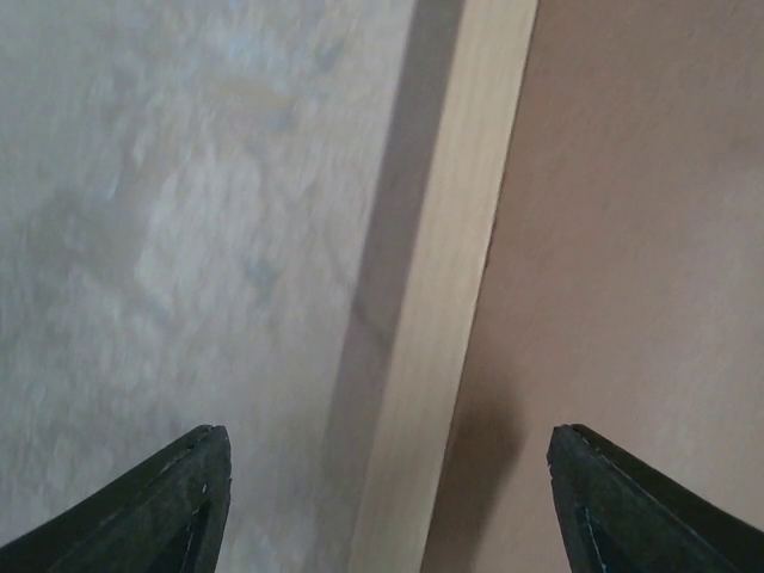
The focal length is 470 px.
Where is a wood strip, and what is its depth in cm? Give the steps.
Pixel: (494, 32)
Opposite edges: (408, 278), (477, 293)
Size in the image = √((477 − 408)² + (293 − 278)²) = 71 px
Physical size ≈ 1.6 cm
Distance = focal length × physical size ÷ size in the image = 470 × 1.6 ÷ 71 = 10.6 cm
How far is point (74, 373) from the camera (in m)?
0.12
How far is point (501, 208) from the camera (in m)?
0.11
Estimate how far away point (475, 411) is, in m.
0.11
